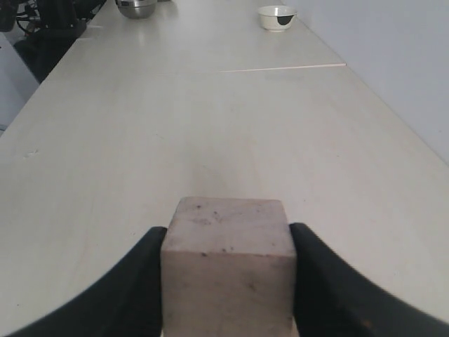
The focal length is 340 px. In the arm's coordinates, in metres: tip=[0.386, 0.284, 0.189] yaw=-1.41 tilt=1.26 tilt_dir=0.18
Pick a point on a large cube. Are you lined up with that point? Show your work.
Large cube: pixel (228, 258)
Going straight down, the gripper lands at: (227, 251)
Error right in the image ≈ 0.001 m
Error up in the image ≈ -0.013 m
Image right, in the arm's axes = (cos(yaw), sin(yaw)) = (cos(-1.41), sin(-1.41)) = (0.160, -0.987)
Image up, in the arm's axes = (-sin(yaw), cos(yaw)) = (0.987, 0.160)
Move = error right × image right + error up × image up = 0.001 × (0.160, -0.987) + (-0.013) × (0.987, 0.160) = (-0.013, -0.003) m
New position = tip + move = (0.386, 0.284) + (-0.013, -0.003) = (0.373, 0.281) m
Distance to move = √((-0.013)² + (-0.003)²) = 0.013 m
Lined up (within 0.02 m)? 0.013 < 0.02, so yes
